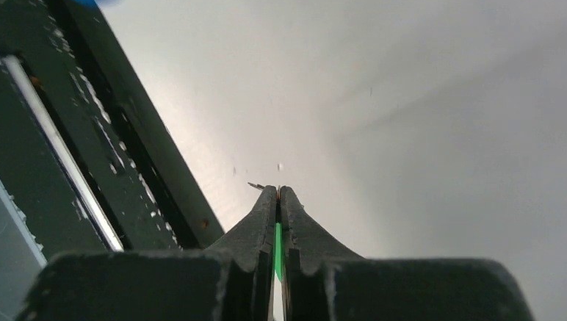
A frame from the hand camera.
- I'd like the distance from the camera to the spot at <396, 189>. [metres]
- 0.259 m
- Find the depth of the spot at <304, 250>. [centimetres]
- 7.7 cm
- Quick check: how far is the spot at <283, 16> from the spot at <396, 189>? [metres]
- 0.169 m
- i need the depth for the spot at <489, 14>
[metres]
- 0.242 m
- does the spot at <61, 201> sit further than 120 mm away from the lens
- yes
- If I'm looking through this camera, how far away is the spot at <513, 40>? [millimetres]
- 242 mm
